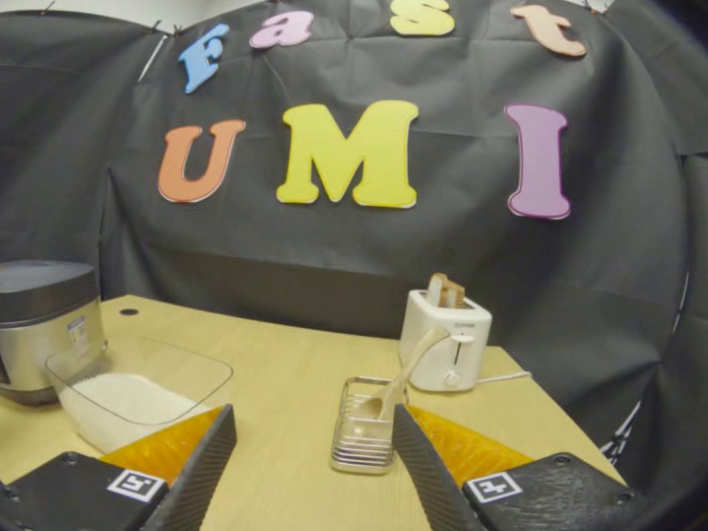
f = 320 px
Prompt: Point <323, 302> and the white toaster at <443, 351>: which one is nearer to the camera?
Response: The white toaster at <443, 351>.

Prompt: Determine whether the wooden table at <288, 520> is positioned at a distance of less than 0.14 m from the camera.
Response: No.

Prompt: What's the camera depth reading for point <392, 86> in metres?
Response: Roughly 0.736 m.

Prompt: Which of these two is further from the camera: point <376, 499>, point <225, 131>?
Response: Point <225, 131>.

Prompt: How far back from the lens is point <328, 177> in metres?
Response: Roughly 0.785 m.

